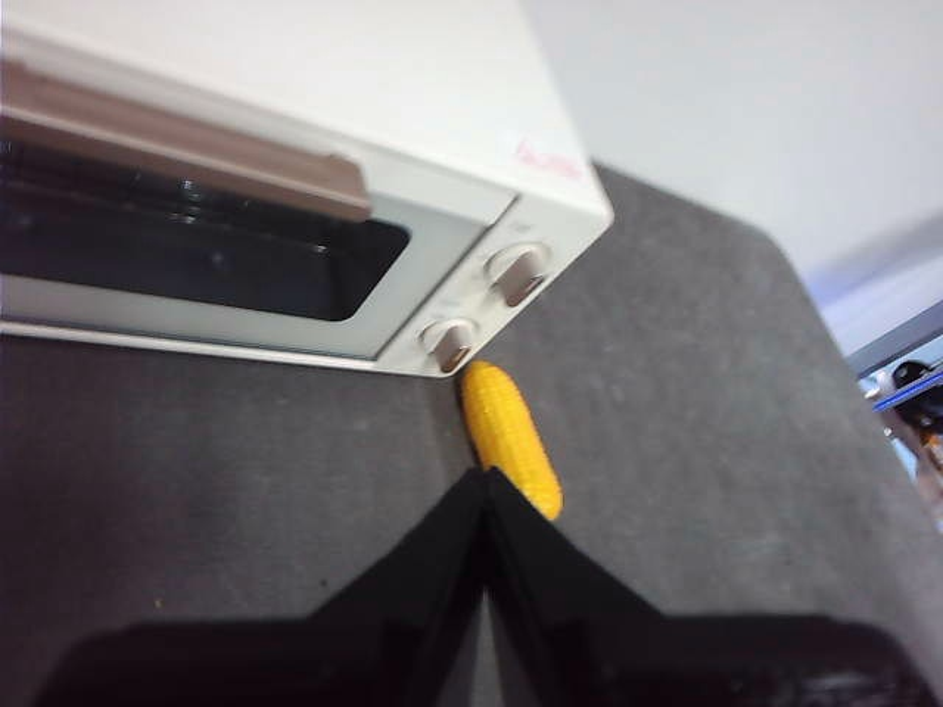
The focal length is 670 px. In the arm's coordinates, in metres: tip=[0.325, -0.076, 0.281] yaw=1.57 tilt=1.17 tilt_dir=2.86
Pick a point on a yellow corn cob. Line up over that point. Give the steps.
Yellow corn cob: at (498, 420)
Going straight down, the gripper lands: below the image
Offset right in the image ≈ 0.154 m
Offset up in the image ≈ 0.220 m
Image right, in the arm's axes = (cos(yaw), sin(yaw)) = (cos(1.57), sin(1.57)) = (0.001, 1.000)
Image up, in the arm's axes = (-sin(yaw), cos(yaw)) = (-1.000, 0.001)
Move = offset right · image right + offset up · image up = 0.154 · (0.001, 1.000) + 0.220 · (-1.000, 0.001) = (-0.220, 0.154) m
New position = tip + move = (0.325, -0.076) + (-0.220, 0.154) = (0.105, 0.078) m
Length of the move = √((-0.220)² + 0.154²) = 0.269 m
Lined up before the move (within 0.02 m)? 0.269 ≥ 0.02, so no
